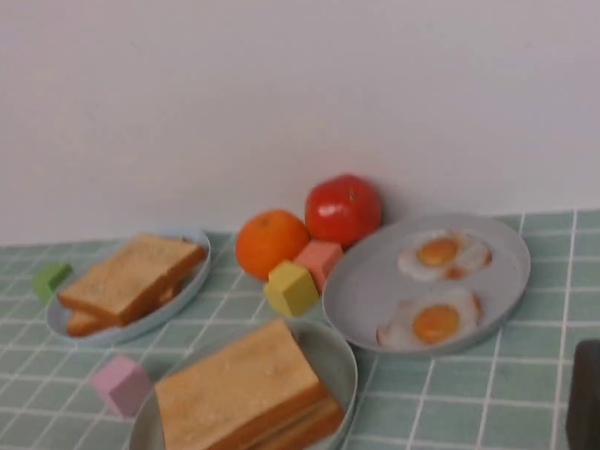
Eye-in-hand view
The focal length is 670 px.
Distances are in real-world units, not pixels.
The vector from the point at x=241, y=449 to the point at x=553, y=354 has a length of 9 inches.
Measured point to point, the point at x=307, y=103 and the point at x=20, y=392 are 16 inches apart.
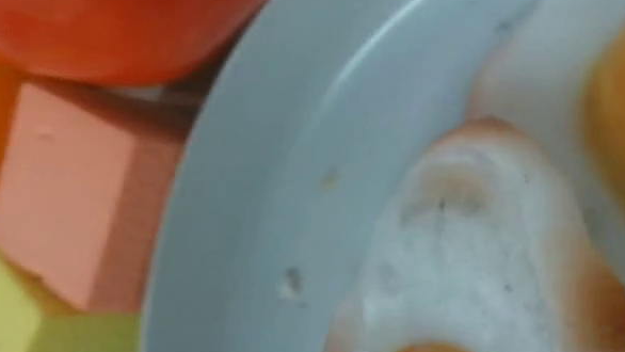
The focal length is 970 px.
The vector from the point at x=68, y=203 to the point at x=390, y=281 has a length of 3 inches.
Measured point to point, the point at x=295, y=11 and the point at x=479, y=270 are 2 inches apart.
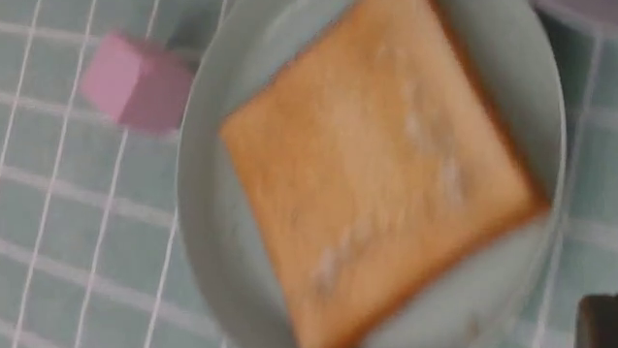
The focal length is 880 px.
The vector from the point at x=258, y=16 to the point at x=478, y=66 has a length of 5 inches.
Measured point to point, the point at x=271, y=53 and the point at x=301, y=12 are 1 inch apart.
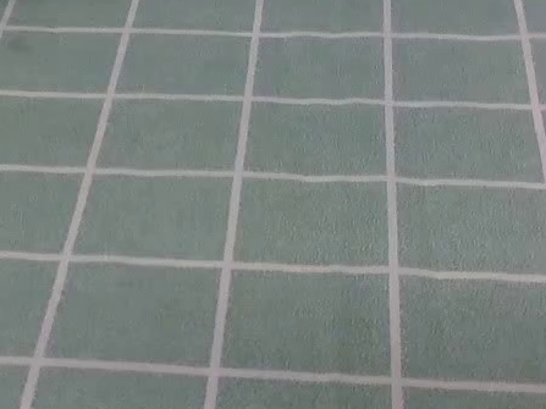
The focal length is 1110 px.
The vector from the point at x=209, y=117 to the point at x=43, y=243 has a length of 3 inches.
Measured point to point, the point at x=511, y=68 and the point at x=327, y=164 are 3 inches apart.
